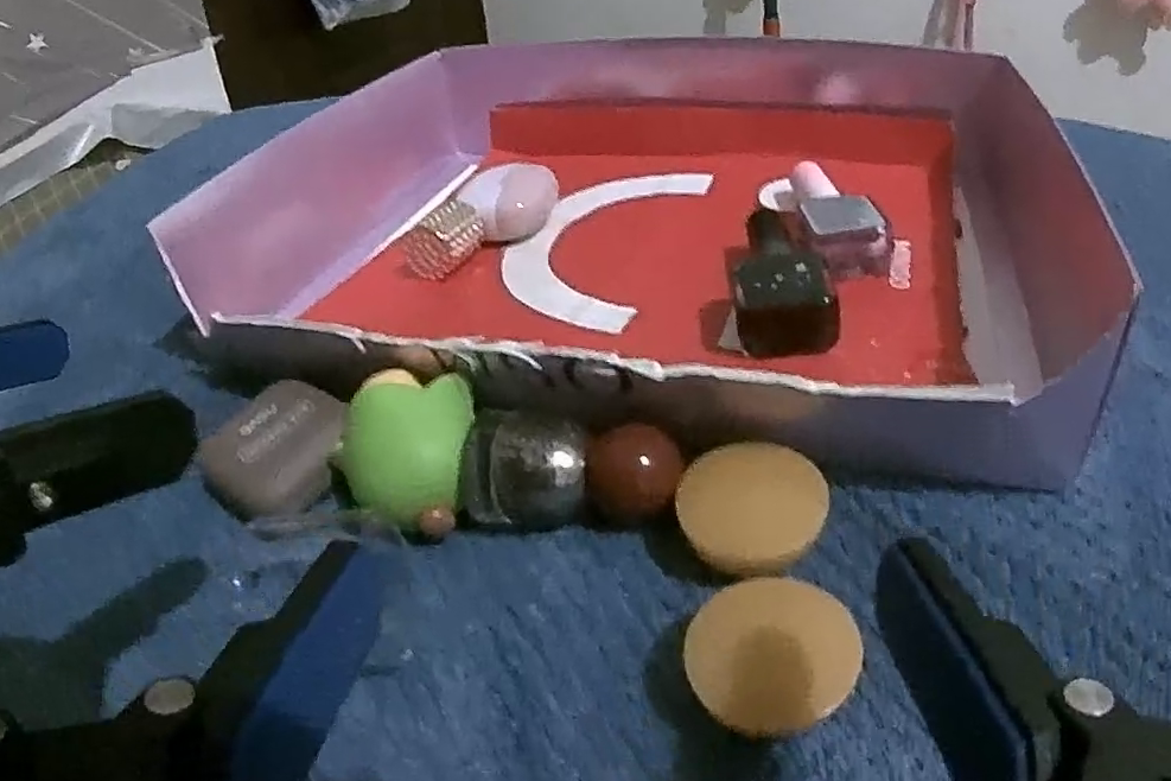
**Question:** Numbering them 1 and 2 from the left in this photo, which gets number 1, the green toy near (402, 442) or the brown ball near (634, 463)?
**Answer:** The green toy

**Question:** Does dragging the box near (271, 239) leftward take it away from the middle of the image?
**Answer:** Yes

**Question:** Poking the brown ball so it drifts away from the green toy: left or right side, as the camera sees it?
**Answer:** Left

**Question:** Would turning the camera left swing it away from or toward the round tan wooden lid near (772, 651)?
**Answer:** Away from

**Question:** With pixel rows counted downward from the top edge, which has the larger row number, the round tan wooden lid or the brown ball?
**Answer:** The round tan wooden lid

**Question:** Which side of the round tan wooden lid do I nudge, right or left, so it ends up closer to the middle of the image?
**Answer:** Right

